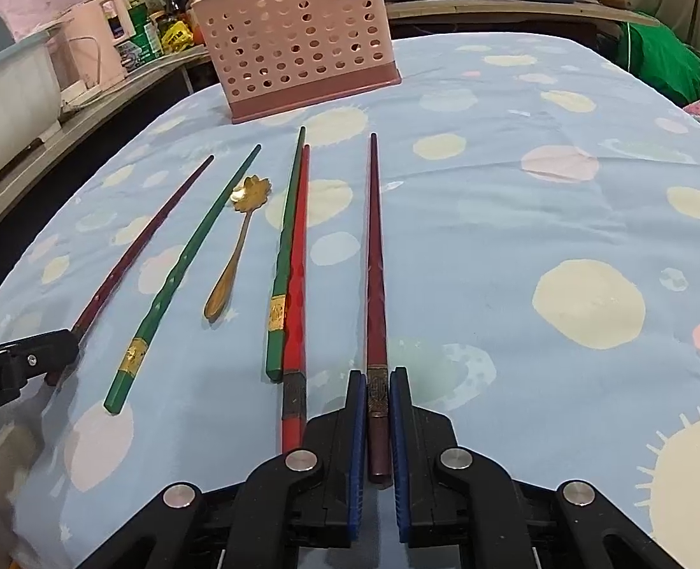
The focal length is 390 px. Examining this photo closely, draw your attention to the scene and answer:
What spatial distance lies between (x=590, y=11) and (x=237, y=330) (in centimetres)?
91.4

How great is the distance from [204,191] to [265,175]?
52 mm

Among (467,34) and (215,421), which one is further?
(467,34)

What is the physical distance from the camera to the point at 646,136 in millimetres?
209

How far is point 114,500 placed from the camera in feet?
0.394

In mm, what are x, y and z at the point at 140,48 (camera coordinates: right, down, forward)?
(-567, -619, 798)

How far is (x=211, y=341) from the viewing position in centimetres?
16.9

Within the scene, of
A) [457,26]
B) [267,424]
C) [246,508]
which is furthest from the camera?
[457,26]

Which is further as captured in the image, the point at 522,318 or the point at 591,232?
the point at 591,232

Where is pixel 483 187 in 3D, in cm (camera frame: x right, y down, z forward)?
(7.2, -5.3, 20.1)

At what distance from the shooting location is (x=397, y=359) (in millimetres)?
140

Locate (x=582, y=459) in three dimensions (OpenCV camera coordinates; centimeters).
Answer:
(6.9, 5.3, 9.6)

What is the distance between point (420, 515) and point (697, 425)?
0.106m

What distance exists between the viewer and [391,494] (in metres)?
0.106

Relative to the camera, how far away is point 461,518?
0.059 meters

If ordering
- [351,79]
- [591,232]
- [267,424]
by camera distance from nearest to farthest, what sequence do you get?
1. [267,424]
2. [591,232]
3. [351,79]

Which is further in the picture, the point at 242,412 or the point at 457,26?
the point at 457,26

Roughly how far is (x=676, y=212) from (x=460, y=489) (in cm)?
19.1

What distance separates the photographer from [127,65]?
80.9 centimetres

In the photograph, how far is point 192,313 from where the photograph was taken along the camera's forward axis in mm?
185

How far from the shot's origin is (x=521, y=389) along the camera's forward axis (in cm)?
11.9

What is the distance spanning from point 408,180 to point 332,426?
0.167 m

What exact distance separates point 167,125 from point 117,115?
32.6cm
